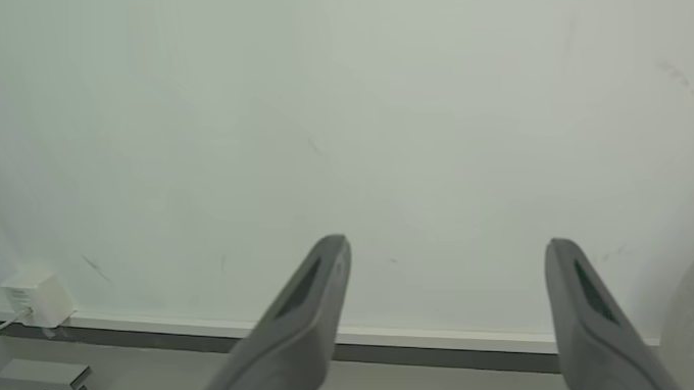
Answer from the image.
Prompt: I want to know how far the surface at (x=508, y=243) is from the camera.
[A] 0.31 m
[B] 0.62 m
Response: [B]

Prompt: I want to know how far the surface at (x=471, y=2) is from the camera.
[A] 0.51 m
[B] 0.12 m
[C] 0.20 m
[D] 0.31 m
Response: [A]

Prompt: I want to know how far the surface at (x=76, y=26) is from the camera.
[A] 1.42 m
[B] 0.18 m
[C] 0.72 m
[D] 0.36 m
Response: [C]

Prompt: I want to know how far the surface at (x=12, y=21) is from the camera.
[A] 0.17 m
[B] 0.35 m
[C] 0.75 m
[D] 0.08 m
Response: [C]

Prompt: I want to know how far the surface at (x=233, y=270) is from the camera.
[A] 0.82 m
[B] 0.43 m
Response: [A]

